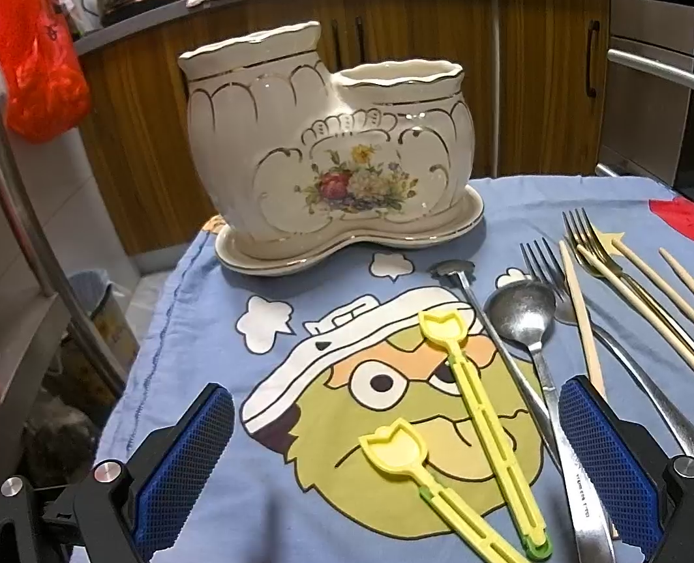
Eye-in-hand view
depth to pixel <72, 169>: 894 millimeters.
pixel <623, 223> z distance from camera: 256 millimeters.
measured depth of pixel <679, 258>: 214 millimeters.
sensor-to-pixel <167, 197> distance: 1091 millimeters.
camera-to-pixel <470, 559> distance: 113 millimeters.
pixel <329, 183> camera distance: 222 millimeters.
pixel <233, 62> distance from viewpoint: 173 millimeters.
